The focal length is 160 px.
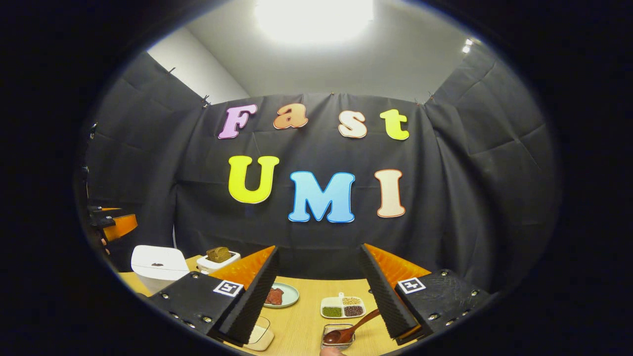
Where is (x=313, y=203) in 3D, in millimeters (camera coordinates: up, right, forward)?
(-153, -22, 887)

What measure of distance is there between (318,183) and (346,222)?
304mm

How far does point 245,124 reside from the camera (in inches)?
40.16

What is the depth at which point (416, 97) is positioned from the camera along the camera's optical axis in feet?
7.231

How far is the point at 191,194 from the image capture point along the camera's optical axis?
86.4 cm

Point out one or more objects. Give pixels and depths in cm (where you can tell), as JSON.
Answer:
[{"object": "rice cooker", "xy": [158, 267]}, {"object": "divided dish", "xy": [343, 307]}, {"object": "plate", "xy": [291, 294], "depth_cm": 48.5}, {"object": "wooden spoon", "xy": [348, 333]}]

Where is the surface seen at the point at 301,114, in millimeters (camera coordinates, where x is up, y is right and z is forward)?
(521, -112, 1037)

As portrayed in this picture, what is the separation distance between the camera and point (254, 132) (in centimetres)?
100.4

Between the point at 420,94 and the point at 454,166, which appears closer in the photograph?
the point at 454,166

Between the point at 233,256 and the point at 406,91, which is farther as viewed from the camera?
the point at 406,91

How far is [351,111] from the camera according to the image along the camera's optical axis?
3.461 feet

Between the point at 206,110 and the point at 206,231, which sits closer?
the point at 206,231

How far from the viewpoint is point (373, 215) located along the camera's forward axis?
85.5cm

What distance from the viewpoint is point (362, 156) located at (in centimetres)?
95.5

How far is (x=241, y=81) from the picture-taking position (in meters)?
2.203

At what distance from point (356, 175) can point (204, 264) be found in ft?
3.065

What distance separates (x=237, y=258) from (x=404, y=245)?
2.982ft

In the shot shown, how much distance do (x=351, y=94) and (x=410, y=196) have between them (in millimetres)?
990
